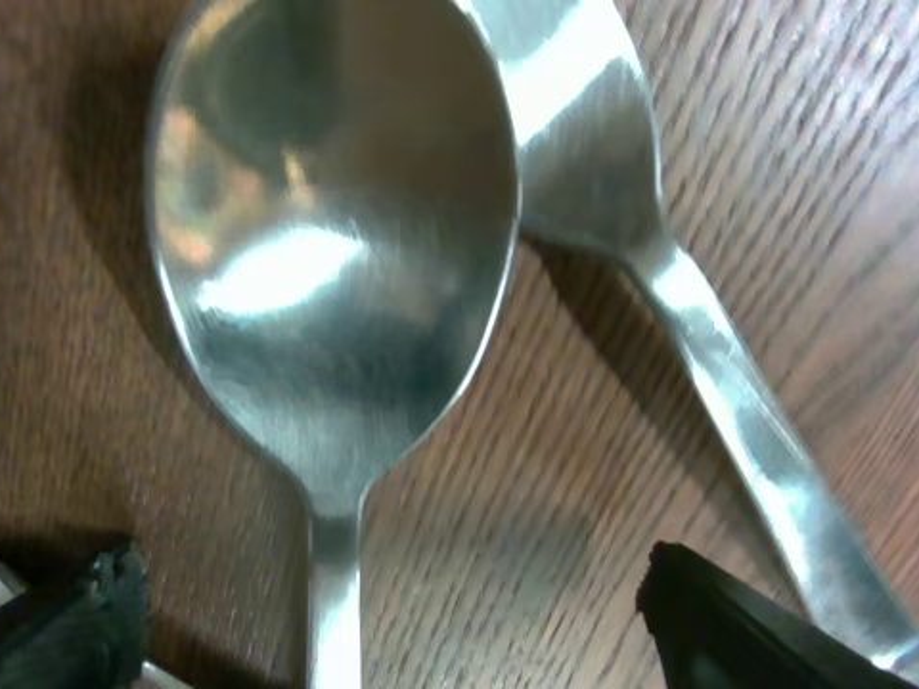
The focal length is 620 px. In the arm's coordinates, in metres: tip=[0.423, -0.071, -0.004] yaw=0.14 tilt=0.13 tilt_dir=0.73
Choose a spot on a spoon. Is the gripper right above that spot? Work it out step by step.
Spoon: pixel (334, 178)
Going straight down, the gripper lands at: (389, 545)
Gap right in the picture ≈ -0.008 m
Gap up in the picture ≈ 0.058 m
Picture right, in the arm's axes = (cos(yaw), sin(yaw)) = (cos(0.14), sin(0.14)) = (0.990, 0.140)
Picture up, in the arm's axes = (-sin(yaw), cos(yaw)) = (-0.140, 0.990)
Move = gap right * picture right + gap up * picture up = -0.008 * (0.990, 0.140) + 0.058 * (-0.140, 0.990) = (-0.016, 0.056) m
Target = tip + move = (0.423, -0.071) + (-0.016, 0.056) = (0.407, -0.015) m
Distance to move = sqrt((-0.016)^2 + 0.056^2) = 0.058 m
Lined up (within 0.02 m)? 0.058 >= 0.02, so no
